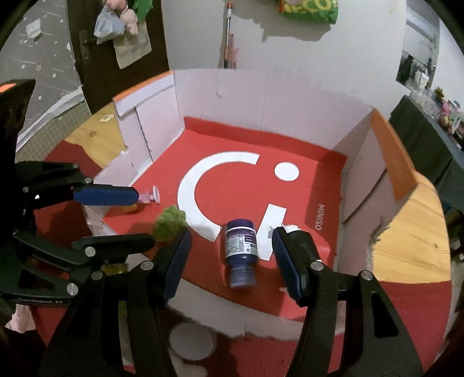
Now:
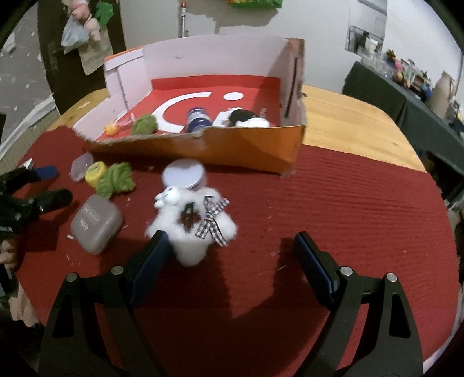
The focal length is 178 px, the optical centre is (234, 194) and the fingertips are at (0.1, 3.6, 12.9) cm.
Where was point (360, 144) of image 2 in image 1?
[402, 258]
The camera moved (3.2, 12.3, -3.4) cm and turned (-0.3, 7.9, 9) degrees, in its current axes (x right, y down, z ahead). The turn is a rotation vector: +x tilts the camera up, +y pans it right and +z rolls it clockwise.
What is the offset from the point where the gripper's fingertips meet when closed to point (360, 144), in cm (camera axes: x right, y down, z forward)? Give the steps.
Same point in image 1: (402, 258)
Lens distortion: too large to triangulate
Depth ≈ 21.0 cm
Right of the camera ≈ 19.0 cm
Down from the camera ≈ -7.5 cm
From the fingertips = (right, down, depth) - fingertips = (19.0, -7.5, 21.0) - (0.1, 3.6, 12.9) = (18.9, -11.1, 8.1) cm
Is that point where the fingertips would close? no
